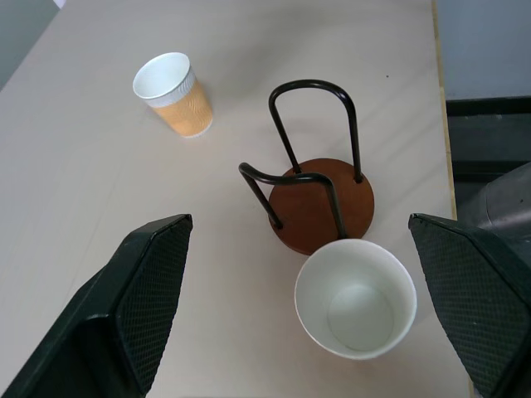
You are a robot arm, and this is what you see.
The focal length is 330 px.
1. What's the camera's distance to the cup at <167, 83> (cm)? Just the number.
39
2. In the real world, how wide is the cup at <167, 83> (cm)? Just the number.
6
